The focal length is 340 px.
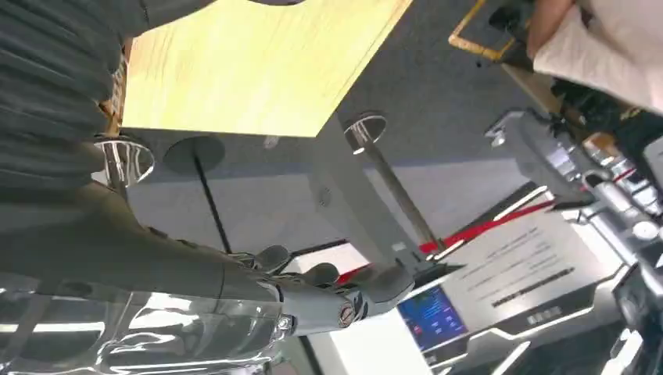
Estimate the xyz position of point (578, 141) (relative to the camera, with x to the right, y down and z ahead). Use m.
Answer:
(1.243, -0.250, 1.692)

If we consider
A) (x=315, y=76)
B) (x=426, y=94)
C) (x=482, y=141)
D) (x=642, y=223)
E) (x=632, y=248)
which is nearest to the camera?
(x=315, y=76)

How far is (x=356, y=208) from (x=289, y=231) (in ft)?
5.575

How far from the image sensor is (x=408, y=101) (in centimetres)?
213.3

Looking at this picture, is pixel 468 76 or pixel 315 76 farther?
pixel 468 76

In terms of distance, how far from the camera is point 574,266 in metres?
4.815

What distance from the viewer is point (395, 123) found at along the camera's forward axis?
7.471 feet

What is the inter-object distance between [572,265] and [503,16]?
14.722 feet

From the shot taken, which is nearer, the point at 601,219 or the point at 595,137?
the point at 595,137

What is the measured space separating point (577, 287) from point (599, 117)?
14.118 ft

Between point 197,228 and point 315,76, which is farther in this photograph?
point 197,228

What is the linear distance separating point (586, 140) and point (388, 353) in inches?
104.49

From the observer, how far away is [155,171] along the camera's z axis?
162.4 centimetres

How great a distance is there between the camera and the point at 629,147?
1531 millimetres

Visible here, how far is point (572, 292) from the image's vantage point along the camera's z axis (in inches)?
190.70

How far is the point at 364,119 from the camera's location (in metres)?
2.064

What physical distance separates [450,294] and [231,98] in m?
6.625

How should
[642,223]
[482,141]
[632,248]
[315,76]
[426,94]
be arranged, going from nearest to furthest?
1. [315,76]
2. [642,223]
3. [426,94]
4. [482,141]
5. [632,248]

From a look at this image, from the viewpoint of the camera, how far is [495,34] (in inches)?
76.08

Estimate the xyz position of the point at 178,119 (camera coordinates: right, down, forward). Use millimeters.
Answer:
(-203, -93, 444)

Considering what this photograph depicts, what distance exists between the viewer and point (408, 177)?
10.581ft

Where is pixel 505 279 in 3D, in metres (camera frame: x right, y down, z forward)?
(2.870, 1.476, 5.569)

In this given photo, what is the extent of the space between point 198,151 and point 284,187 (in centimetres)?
75.6
